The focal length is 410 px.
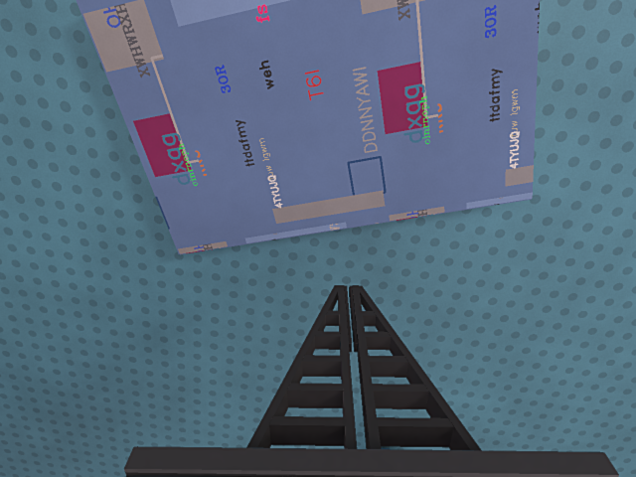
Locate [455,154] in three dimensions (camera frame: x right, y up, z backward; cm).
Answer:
(7.5, 4.6, -22.4)

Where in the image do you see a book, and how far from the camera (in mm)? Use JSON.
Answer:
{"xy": [321, 109], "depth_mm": 216}

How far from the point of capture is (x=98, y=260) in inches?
11.47

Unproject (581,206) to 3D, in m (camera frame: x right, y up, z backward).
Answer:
(0.164, 0.020, -0.256)

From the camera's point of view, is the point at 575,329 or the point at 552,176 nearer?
the point at 552,176

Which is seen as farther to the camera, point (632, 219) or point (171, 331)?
point (171, 331)

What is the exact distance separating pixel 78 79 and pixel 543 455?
10.75 inches

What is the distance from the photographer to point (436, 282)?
0.940 ft

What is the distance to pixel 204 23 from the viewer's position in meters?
0.20

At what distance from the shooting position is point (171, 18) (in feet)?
0.66

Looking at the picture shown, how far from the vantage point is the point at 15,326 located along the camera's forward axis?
323 millimetres

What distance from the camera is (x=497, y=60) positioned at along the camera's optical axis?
201 mm

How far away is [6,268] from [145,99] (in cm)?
18.3

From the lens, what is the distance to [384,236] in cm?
27.2

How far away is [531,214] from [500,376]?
0.456 ft

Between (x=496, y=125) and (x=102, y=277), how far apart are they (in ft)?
0.91

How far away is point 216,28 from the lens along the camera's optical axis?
201 millimetres
